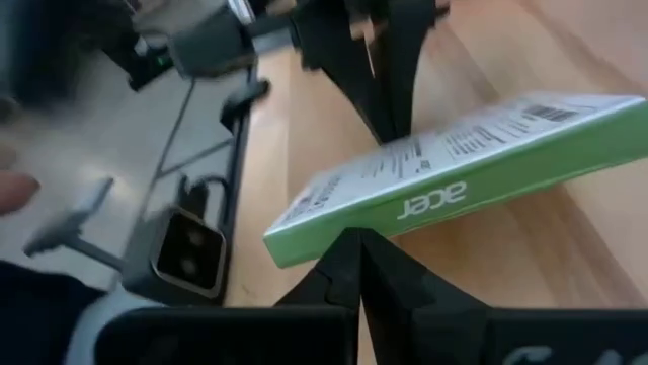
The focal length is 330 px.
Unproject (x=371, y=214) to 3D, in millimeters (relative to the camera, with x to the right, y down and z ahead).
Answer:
(14, 9, 98)

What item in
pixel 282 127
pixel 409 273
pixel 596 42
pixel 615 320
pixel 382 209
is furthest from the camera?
pixel 282 127

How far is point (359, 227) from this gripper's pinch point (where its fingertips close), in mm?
9

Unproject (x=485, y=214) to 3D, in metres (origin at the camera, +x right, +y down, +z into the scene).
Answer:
(0.072, 0.013, 0.148)

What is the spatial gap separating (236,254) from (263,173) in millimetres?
63

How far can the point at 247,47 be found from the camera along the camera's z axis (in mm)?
158

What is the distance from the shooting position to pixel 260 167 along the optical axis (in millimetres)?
247

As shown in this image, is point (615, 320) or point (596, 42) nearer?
point (615, 320)

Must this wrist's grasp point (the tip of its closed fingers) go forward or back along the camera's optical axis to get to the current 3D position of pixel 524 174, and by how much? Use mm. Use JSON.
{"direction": "back", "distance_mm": 22}

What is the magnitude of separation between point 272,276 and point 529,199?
5.21 inches

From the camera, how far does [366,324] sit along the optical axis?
0.144 m

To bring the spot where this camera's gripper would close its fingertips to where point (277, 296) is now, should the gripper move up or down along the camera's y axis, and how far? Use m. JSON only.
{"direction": "down", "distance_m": 0.040}

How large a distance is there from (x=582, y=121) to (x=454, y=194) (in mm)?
36

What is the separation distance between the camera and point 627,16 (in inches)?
6.79

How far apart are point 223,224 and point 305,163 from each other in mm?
71

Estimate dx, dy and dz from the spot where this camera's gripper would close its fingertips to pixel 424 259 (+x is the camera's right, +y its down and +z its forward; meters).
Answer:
(0.035, 0.015, 0.040)

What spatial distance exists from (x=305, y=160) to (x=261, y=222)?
5.1cm

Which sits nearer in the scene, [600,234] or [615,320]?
[615,320]

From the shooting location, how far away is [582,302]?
11.3 cm

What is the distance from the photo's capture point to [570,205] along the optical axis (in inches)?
5.23

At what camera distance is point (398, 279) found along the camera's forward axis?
0.070 metres

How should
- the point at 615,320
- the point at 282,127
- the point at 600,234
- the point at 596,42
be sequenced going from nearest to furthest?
the point at 615,320 < the point at 600,234 < the point at 596,42 < the point at 282,127

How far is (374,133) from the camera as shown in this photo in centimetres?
17.2

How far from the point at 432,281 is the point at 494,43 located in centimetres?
19.7

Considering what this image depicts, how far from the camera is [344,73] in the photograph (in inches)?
5.87

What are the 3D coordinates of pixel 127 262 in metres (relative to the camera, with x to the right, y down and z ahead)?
(-0.103, 0.040, 0.171)

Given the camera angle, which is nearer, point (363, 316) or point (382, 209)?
point (382, 209)
